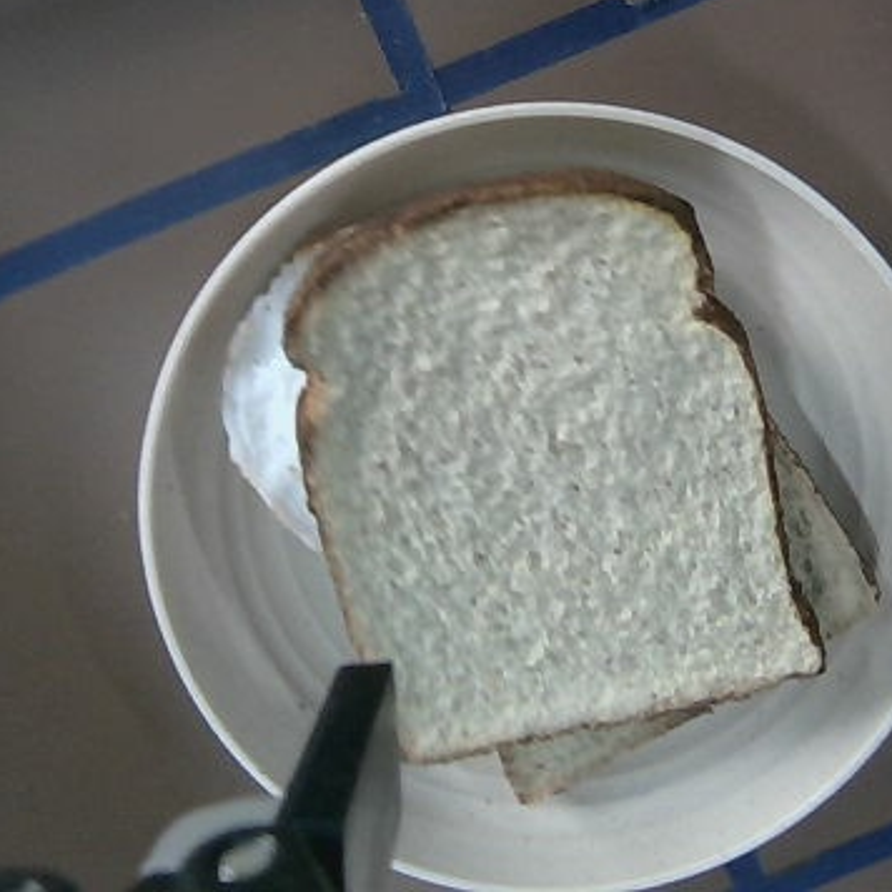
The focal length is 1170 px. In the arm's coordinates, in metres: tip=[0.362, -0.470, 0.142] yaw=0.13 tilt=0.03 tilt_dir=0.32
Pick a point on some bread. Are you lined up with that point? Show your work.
Bread: pixel (534, 442)
Where the gripper would land: (599, 507)
Error right in the picture ≈ -0.014 m
Error up in the picture ≈ 0.015 m
Picture right, in the arm's axes = (cos(yaw), sin(yaw)) = (cos(0.13), sin(0.13)) = (0.992, 0.130)
Picture up, in the arm's axes = (-sin(yaw), cos(yaw)) = (-0.130, 0.992)
Move = error right × picture right + error up × picture up = -0.014 × (0.992, 0.130) + 0.015 × (-0.130, 0.992) = (-0.016, 0.013) m
New position = tip + move = (0.362, -0.470) + (-0.016, 0.013) = (0.346, -0.457) m
Length of the move = √((-0.016)² + 0.013²) = 0.021 m
Lined up (within 0.02 m)? 0.021 ≥ 0.02, so no
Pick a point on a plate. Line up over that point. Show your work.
Plate: pixel (850, 372)
Where the gripper would land: (599, 507)
Error right in the picture ≈ 0.064 m
Error up in the picture ≈ 0.023 m
Picture right, in the arm's axes = (cos(yaw), sin(yaw)) = (cos(0.13), sin(0.13)) = (0.992, 0.130)
Picture up, in the arm's axes = (-sin(yaw), cos(yaw)) = (-0.130, 0.992)
Move = error right × picture right + error up × picture up = 0.064 × (0.992, 0.130) + 0.023 × (-0.130, 0.992) = (0.060, 0.031) m
New position = tip + move = (0.362, -0.470) + (0.060, 0.031) = (0.422, -0.439) m
Length of the move = √(0.060² + 0.031²) = 0.068 m
Lined up to begin with (within 0.02 m)? 0.068 ≥ 0.02, so no
